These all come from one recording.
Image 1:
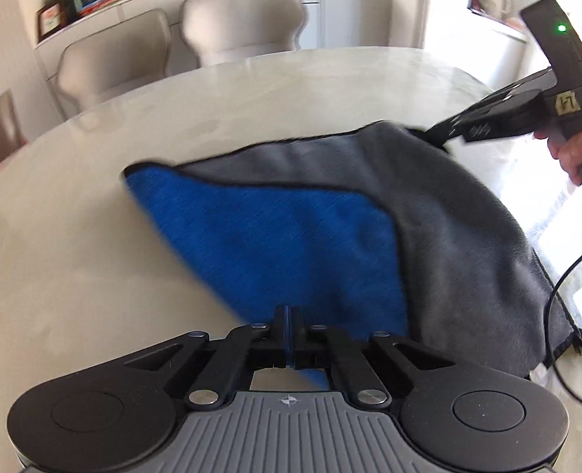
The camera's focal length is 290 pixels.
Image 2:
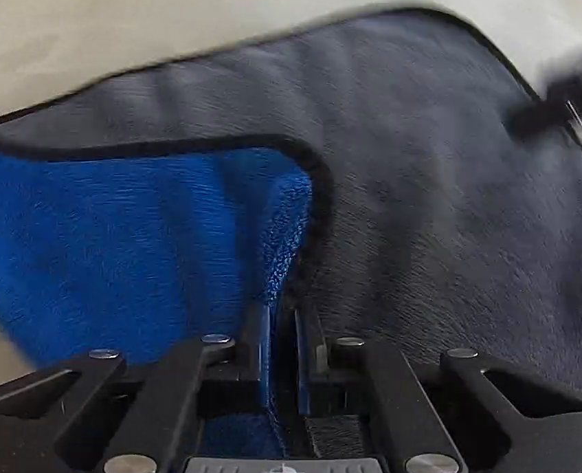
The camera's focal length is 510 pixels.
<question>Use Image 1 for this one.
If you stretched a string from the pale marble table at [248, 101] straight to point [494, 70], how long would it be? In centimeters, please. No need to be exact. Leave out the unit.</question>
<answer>187</answer>
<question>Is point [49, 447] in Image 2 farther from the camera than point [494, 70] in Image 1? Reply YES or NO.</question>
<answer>NO</answer>
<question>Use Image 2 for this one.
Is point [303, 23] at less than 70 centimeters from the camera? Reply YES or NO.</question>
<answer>YES</answer>
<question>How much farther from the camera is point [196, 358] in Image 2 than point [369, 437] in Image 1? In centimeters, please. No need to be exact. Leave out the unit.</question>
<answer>5</answer>
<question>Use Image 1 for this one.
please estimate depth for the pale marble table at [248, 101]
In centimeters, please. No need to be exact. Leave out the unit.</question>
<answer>37</answer>
